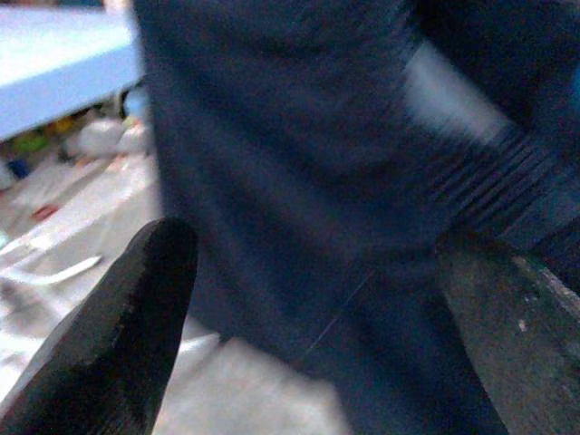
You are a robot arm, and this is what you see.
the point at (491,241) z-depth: 3.3 in
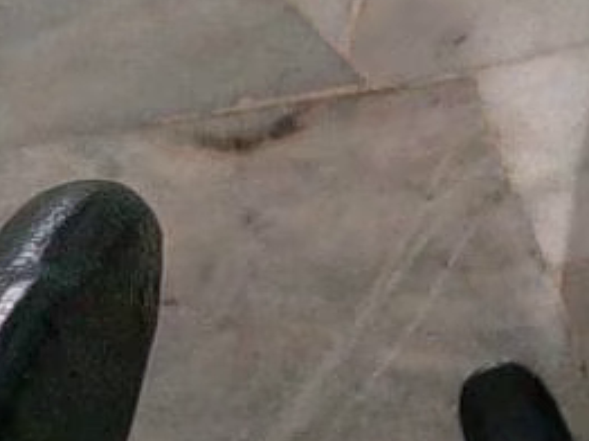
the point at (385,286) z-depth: 26.6 in
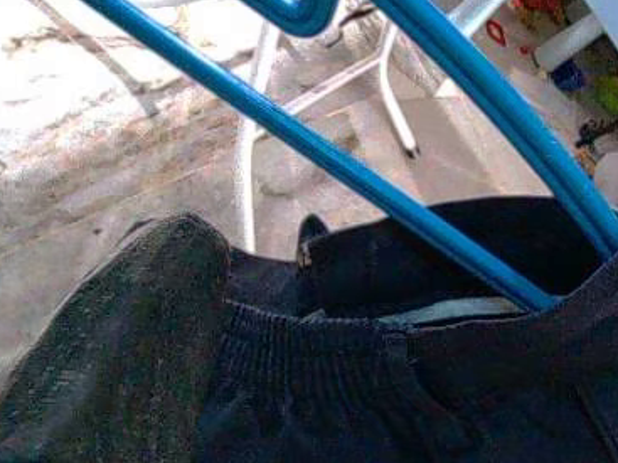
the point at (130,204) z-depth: 40.4 in
